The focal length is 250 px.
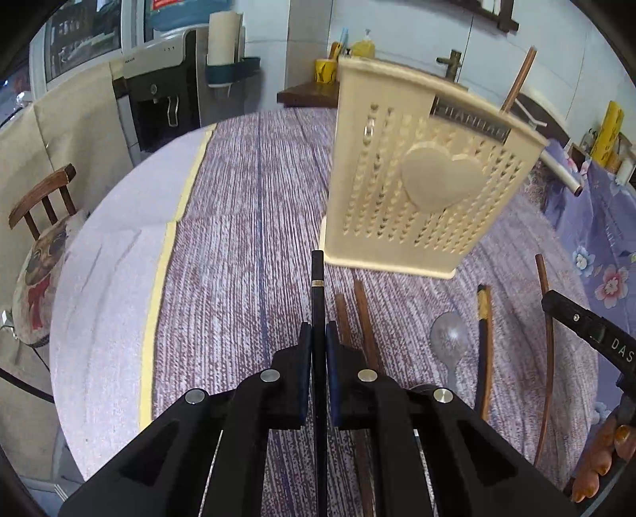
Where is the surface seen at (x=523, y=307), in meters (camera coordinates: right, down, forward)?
(0.224, 0.044, 0.194)

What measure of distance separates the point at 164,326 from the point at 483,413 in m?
0.25

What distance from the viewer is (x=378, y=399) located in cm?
6.4

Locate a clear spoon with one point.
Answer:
(449, 342)

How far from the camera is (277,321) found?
167 millimetres

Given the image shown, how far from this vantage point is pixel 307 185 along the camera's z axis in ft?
0.89

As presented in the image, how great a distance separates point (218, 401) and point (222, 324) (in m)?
0.10

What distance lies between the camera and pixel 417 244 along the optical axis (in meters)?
0.18

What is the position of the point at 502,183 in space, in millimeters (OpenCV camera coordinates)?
(120, -55, 119)

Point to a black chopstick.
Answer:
[317,286]

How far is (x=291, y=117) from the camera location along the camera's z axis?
418mm

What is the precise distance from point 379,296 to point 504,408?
0.497ft

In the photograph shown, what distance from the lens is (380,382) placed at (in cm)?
7.2

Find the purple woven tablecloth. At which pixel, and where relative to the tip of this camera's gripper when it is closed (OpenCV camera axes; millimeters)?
[247, 239], offset (-64, -60, 81)

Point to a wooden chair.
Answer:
(44, 199)

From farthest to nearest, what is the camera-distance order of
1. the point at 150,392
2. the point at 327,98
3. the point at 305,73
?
the point at 305,73 > the point at 327,98 > the point at 150,392

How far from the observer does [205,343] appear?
0.496ft

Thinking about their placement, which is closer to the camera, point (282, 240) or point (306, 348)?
point (306, 348)

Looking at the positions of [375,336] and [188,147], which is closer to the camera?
[375,336]

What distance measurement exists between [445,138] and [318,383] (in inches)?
5.60

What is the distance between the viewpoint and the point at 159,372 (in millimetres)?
131

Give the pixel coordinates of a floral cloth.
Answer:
(604,239)

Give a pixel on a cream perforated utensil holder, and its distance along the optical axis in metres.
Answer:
[421,187], 0.135 metres
